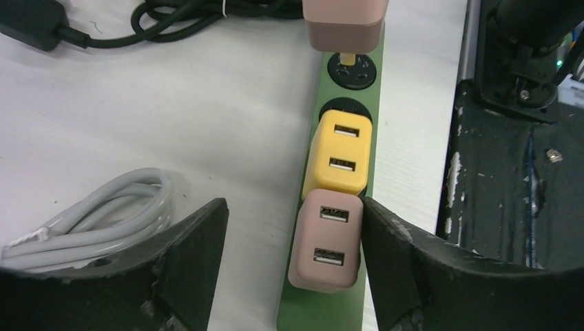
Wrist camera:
Q: how far is the yellow plug @ (x=337, y=167) in front of gripper along the direction its pointing
A: 7 millimeters.
Q: The pink USB plug @ (x=325, y=260): nearer than 22 millimeters to the end effector's fingertips? (yes/no)
A: No.
Q: Is the yellow plug @ (x=337, y=167) on the gripper's right or left side?
A: Right.
Q: What direction, left or right, puts the gripper in line with the green strip?
A: Right.
Q: How far back from the lens is the green strip?
A: 155 millimeters.
